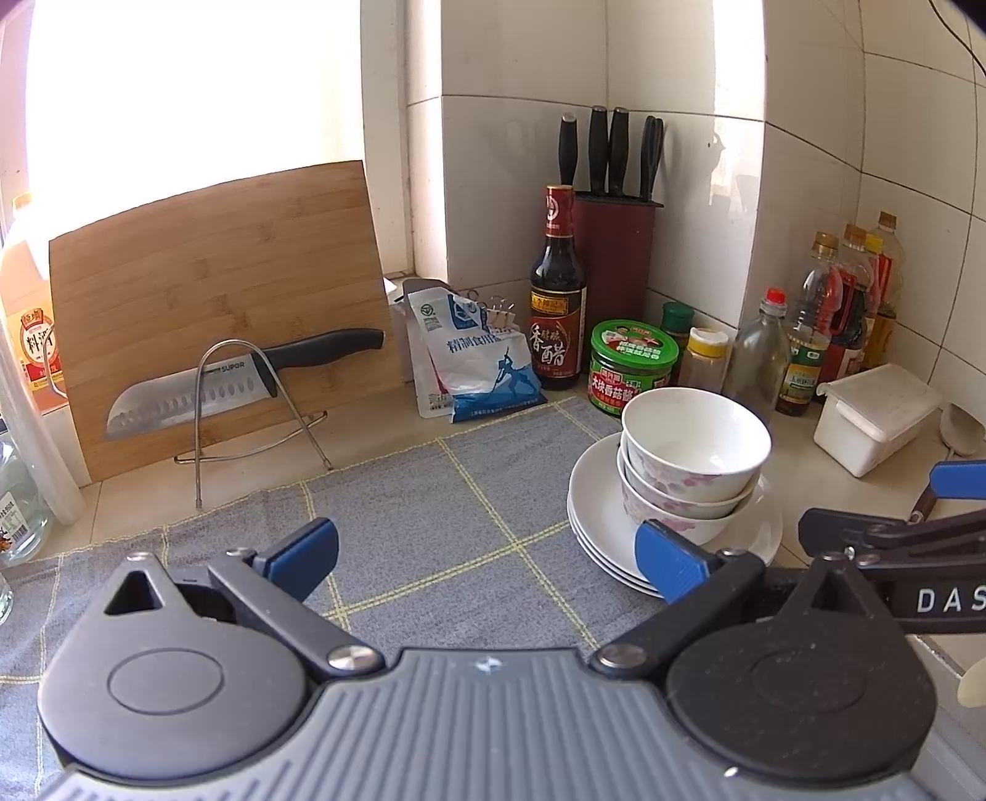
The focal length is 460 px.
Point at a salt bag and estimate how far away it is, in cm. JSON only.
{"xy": [480, 363], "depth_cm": 50.1}
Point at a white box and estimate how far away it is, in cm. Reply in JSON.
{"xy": [878, 410], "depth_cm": 38.3}
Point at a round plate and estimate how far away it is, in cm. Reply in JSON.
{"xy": [593, 485], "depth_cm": 37.6}
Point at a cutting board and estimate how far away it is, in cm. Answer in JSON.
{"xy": [265, 260], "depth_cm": 38.9}
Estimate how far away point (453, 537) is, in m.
0.367
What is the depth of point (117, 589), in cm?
6.1
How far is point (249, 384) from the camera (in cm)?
38.8
